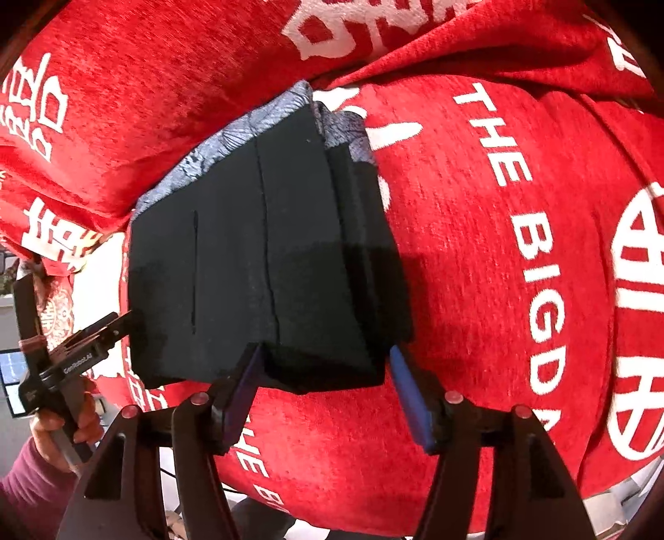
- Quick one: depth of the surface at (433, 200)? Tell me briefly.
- That's 16.0 centimeters.
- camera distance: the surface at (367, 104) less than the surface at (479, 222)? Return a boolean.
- False
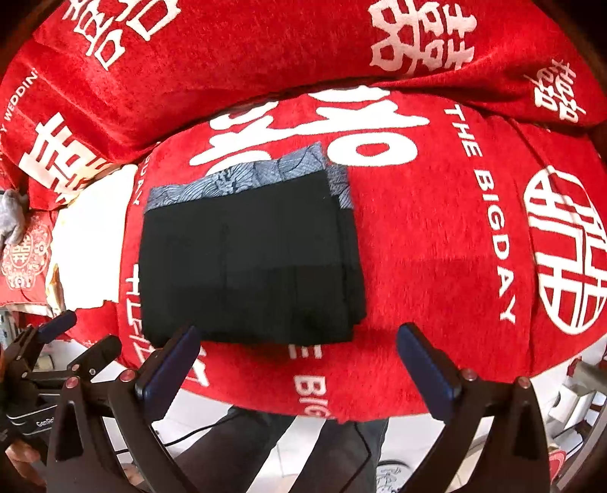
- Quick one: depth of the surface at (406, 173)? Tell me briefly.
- That's 26.0 centimeters.
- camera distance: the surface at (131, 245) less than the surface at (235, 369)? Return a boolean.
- False
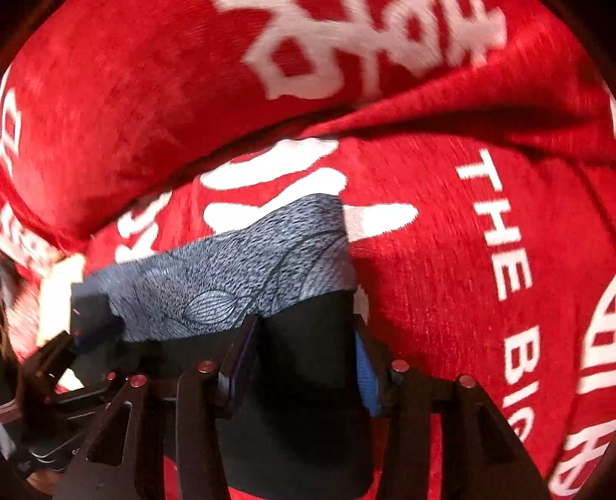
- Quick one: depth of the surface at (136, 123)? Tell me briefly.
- That's 12.4 centimeters.
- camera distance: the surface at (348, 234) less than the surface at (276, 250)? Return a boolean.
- False
